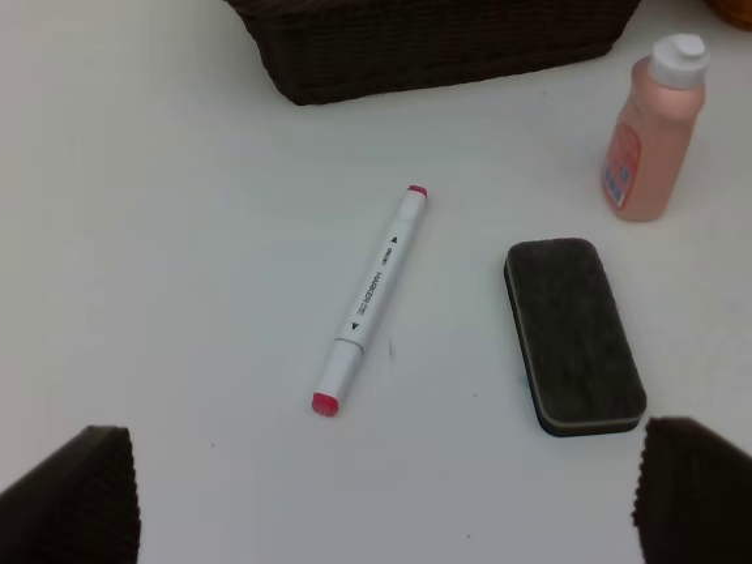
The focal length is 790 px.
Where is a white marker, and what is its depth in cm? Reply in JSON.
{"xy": [371, 302], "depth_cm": 44.8}
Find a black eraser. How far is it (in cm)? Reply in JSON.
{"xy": [573, 336], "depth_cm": 42.3}
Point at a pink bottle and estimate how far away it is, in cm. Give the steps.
Position in the image: (652, 133)
Edge pixels: (619, 115), (691, 137)
Size in pixels = √((691 - 619)² + (137 - 115)²) = 75 px
Physical size ≈ 4.0 cm
Distance from the camera = focal length · physical size / size in pixels = 790 · 4.0 / 75 = 42.1 cm
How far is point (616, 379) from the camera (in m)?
0.407
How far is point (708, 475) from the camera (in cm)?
9.9
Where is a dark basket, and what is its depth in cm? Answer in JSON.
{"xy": [447, 16], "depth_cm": 50.2}
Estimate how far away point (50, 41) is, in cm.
60.4
